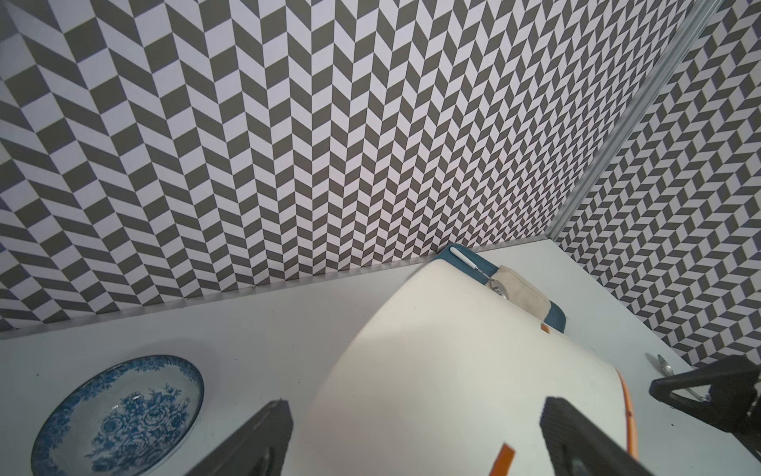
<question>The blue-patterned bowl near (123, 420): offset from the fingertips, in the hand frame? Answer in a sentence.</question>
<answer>Travel 30.5 centimetres left, 19.5 centimetres down and 12.0 centimetres forward.</answer>
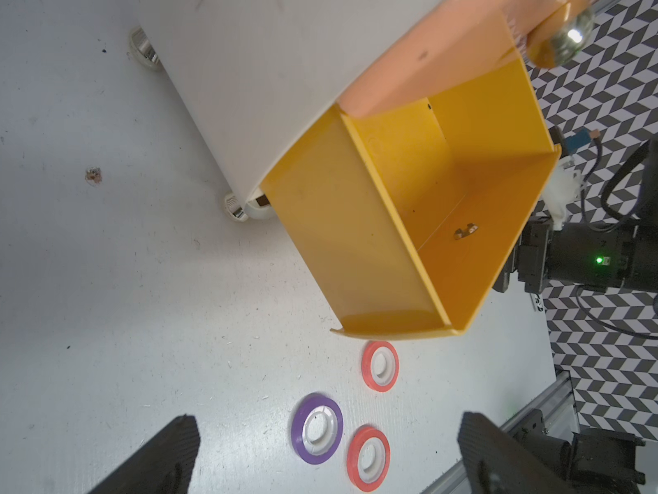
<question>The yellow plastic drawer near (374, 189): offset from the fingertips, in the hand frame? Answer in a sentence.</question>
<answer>Travel 2.2 centimetres right, 6.5 centimetres up and 3.7 centimetres forward.</answer>
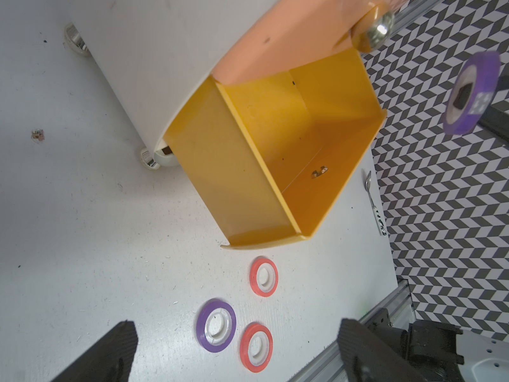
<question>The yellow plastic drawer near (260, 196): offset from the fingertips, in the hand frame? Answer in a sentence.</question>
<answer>Travel 2.0 centimetres right, 3.6 centimetres up and 4.7 centimetres forward.</answer>
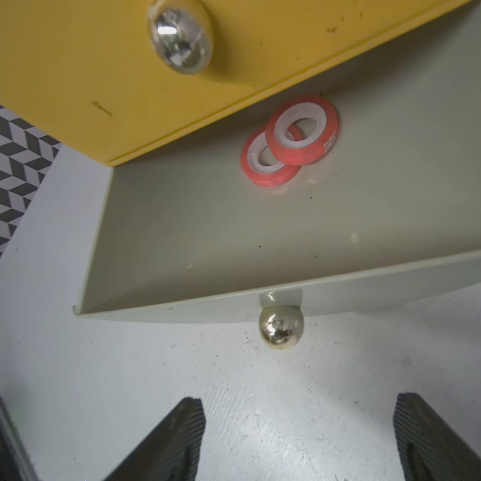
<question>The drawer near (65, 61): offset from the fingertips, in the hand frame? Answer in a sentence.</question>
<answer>Travel 8.5 centimetres left, 10.2 centimetres up and 5.7 centimetres forward.</answer>
